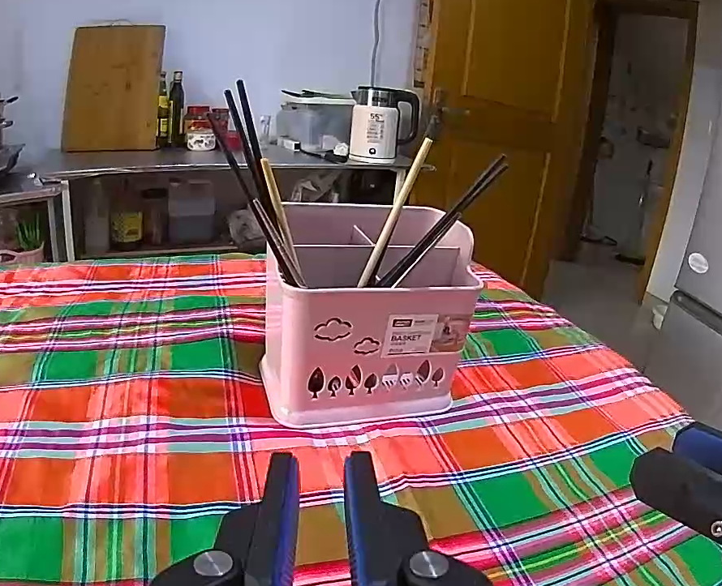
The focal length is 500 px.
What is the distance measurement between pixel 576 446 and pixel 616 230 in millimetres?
3959

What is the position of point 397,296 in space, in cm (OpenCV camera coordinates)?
(2.4, 0.2, 33.3)

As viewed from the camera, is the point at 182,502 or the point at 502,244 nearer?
the point at 182,502

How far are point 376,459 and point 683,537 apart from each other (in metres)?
0.235

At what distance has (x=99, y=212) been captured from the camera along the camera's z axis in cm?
143.1

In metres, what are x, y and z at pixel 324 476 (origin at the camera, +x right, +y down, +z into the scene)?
(-0.022, 0.118, 0.306)

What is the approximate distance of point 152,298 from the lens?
1.670 ft

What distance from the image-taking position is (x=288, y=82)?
67.65 inches

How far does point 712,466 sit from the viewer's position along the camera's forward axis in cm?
14.5

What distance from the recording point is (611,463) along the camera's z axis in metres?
0.340

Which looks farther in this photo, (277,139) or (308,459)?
(277,139)

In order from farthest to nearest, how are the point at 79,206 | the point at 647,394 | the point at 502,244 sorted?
the point at 502,244, the point at 79,206, the point at 647,394

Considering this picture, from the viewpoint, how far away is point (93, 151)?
1.434m

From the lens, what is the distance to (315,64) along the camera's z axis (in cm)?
173.4

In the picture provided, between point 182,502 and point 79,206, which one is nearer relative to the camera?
point 182,502

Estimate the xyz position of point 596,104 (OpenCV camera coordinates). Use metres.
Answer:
(1.684, -1.363, 3.101)

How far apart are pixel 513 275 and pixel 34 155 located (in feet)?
6.412

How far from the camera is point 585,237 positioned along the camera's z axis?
3.551m

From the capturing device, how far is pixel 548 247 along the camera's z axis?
7.192ft

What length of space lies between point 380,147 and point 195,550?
139.3cm

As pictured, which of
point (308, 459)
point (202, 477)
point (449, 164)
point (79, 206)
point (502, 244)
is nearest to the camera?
point (202, 477)

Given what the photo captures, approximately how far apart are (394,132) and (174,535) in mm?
1414

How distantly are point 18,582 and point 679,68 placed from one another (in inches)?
152.87
